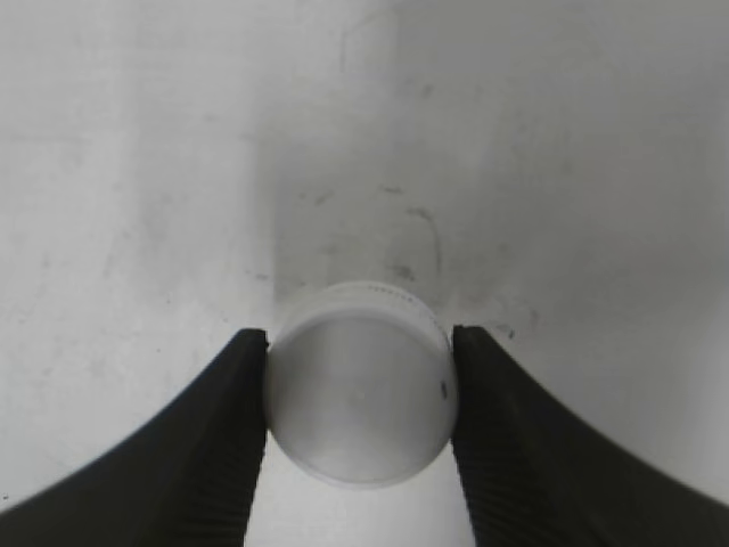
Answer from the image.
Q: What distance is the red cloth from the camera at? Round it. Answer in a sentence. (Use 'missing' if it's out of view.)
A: missing
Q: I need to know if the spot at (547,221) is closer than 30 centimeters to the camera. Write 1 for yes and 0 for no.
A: 1
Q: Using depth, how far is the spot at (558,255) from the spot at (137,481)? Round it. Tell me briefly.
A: roughly 10 centimeters
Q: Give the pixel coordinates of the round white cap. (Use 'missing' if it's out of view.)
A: (361,384)
